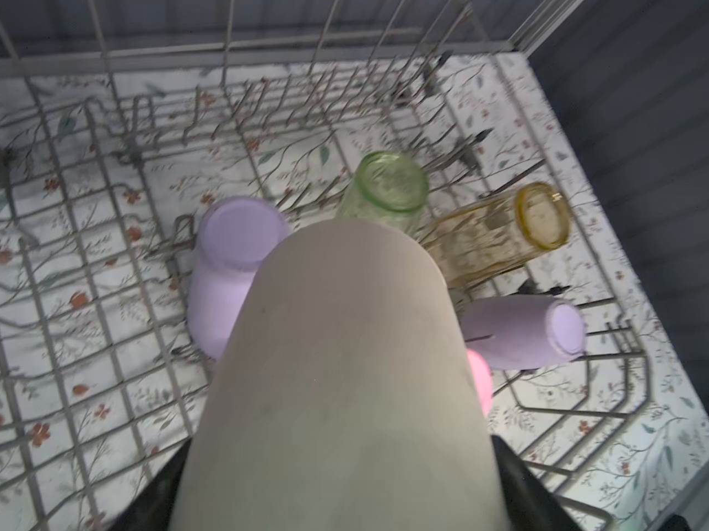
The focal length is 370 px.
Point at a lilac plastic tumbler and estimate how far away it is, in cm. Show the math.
Position in the image: (526, 332)
Opposite edges: (522, 295), (522, 369)
Apparent size = 369 - 295 = 74 px
True size: about 6.9 cm
Distance from the camera = focal length * true size / apparent size = 370 * 6.9 / 74 = 34.5 cm
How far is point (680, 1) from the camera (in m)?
0.536
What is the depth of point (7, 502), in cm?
28.4
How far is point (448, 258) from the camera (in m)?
0.407
